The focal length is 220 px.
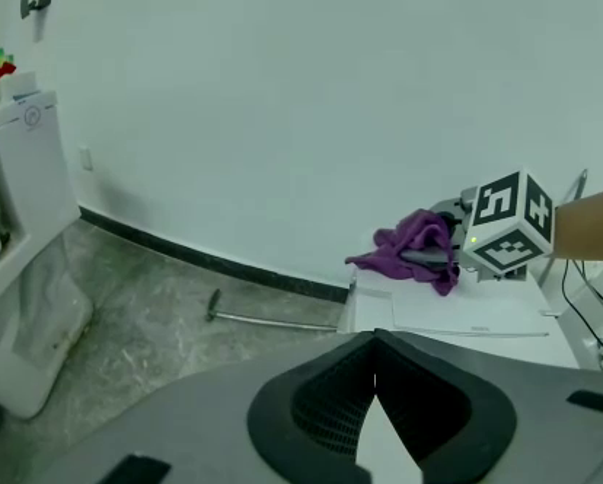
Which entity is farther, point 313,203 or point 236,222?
point 236,222

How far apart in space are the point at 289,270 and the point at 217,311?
11.60 inches

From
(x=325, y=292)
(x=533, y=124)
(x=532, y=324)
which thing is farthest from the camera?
(x=325, y=292)

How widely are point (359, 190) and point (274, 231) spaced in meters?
0.308

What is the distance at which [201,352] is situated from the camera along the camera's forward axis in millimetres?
690

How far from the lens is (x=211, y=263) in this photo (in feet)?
2.962

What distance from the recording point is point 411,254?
0.872 ft

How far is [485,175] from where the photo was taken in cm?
43.4

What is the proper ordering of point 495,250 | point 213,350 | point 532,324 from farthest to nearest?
point 213,350 > point 532,324 > point 495,250

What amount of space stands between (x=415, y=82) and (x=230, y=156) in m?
0.520

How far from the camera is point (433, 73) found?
342 mm

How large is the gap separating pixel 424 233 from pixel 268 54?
1.699 ft

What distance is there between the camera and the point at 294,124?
0.512 m

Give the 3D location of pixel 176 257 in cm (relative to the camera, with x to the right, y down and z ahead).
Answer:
(-53.5, 7.0, 94.7)

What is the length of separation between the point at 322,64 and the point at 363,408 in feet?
1.870

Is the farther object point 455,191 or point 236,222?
point 236,222

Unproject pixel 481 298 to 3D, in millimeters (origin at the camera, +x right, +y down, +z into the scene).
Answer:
(288, 102, 282)

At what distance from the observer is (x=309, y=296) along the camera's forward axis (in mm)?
887

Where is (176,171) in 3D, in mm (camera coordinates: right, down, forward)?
(-415, -217, 696)

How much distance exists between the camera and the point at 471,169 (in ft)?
1.446

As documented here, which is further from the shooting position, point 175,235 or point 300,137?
point 175,235

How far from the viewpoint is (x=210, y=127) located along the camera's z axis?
1.891ft

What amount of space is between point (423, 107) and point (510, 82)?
0.766 feet
